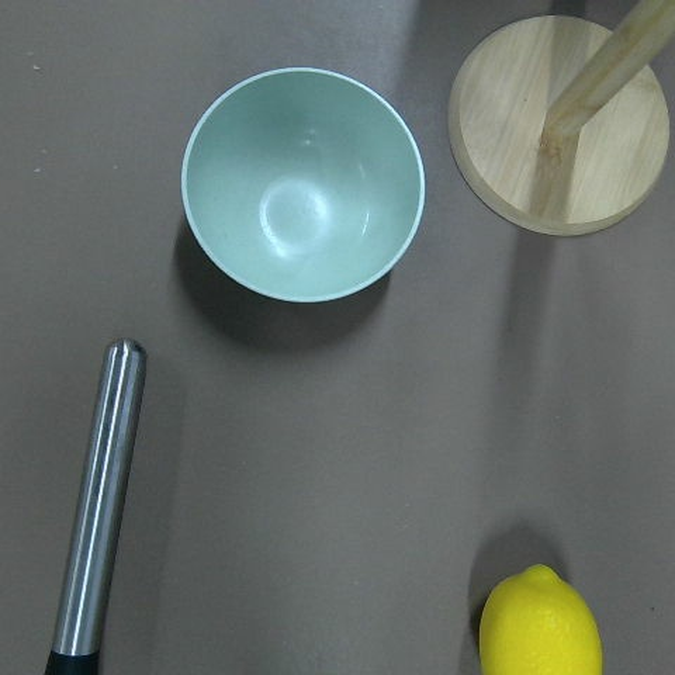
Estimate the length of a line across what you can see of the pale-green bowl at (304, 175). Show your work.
Physical size ≈ 13.3 cm
Edge pixels: (182, 184), (423, 184)
Size in pixels = 423 - 182 = 241 px
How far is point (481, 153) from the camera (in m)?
0.416
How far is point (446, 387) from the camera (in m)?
0.405
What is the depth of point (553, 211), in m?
0.416
